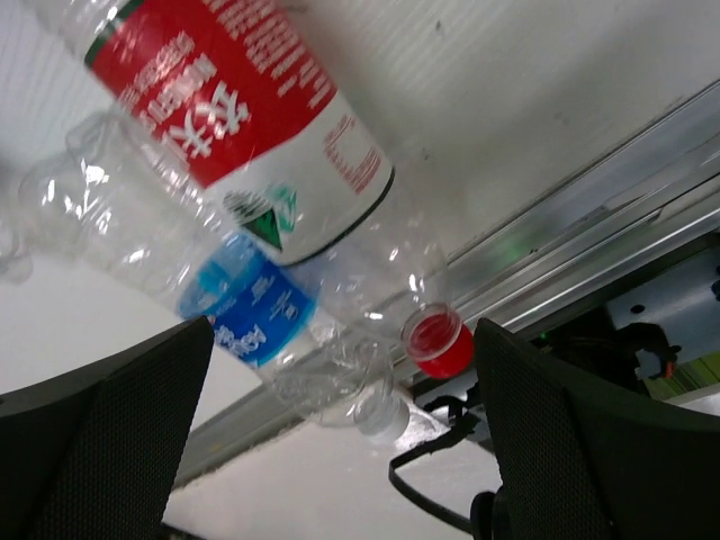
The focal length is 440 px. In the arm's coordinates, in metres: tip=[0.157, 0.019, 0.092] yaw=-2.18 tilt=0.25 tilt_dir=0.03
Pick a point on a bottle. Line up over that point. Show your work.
Bottle: at (218, 78)
Spot straight below the gripper: (368, 226)
Gap right in the image ~ -0.040 m
Gap up in the image ~ 0.072 m
Image right, in the arm's axes = (cos(yaw), sin(yaw)) = (cos(-2.18), sin(-2.18)) = (-0.572, -0.820)
Image up, in the arm's axes = (-sin(yaw), cos(yaw)) = (0.820, -0.572)
Move = gap right * image right + gap up * image up = -0.040 * (-0.572, -0.820) + 0.072 * (0.820, -0.572) = (0.082, -0.008) m
Goal = tip + move = (0.157, 0.019) + (0.082, -0.008) = (0.239, 0.011) m
Distance to move = sqrt(0.082**2 + (-0.008)**2) = 0.082 m
Lined up before moving (within 0.02 m)? 0.082 >= 0.02, so no
